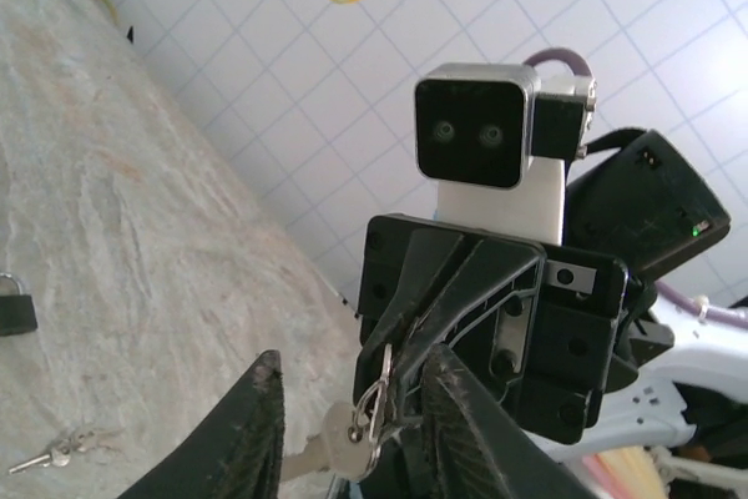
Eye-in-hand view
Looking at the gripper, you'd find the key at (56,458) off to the left in this shot.
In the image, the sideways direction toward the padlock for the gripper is left.
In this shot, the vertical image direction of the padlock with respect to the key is up.
